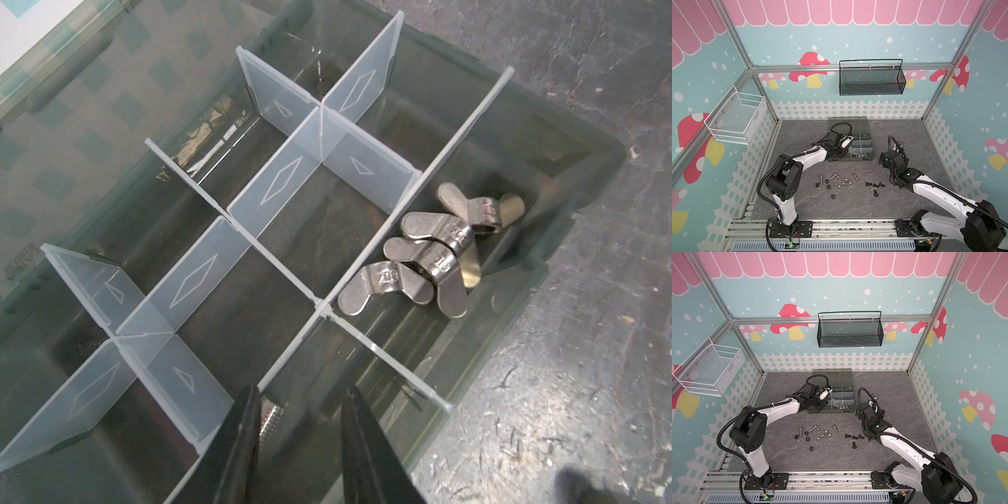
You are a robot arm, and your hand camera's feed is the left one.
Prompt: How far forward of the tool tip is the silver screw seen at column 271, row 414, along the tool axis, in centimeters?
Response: around 4.1 centimeters

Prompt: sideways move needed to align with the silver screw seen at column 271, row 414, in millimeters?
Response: left by 14 millimeters

